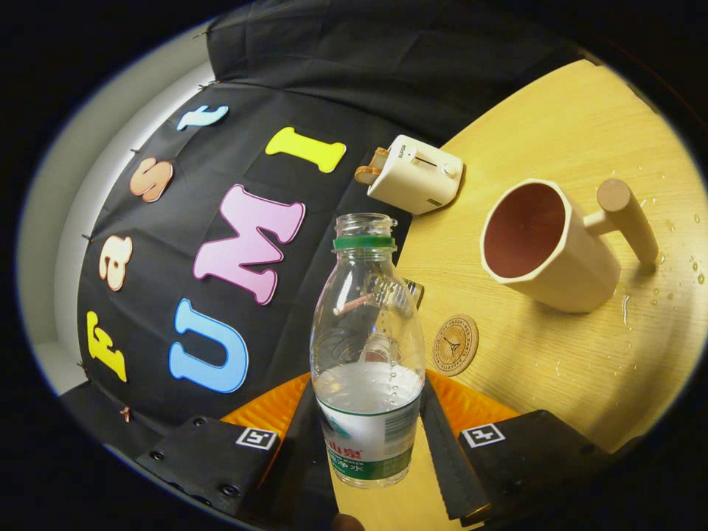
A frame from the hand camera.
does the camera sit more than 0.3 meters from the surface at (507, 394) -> no
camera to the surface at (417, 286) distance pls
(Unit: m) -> about 0.450 meters
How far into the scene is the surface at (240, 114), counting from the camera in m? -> about 0.757 meters
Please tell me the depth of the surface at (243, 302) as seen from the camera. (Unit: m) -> about 0.652 meters
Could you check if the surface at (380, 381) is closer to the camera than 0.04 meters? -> no
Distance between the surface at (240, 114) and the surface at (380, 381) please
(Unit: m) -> about 1.165 meters
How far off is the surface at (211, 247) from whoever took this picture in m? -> about 0.662 meters
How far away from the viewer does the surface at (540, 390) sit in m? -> about 0.141 meters
